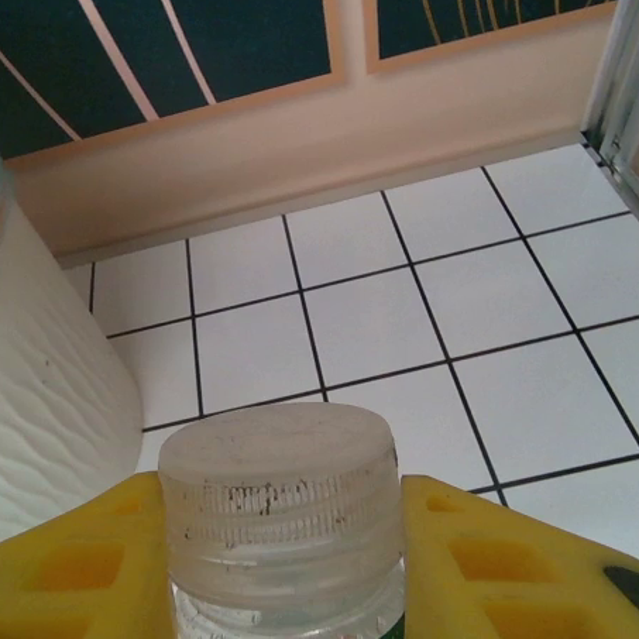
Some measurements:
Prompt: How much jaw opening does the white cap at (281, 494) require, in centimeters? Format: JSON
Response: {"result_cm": 3.4}

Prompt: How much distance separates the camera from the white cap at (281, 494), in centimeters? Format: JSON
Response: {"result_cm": 7.3}

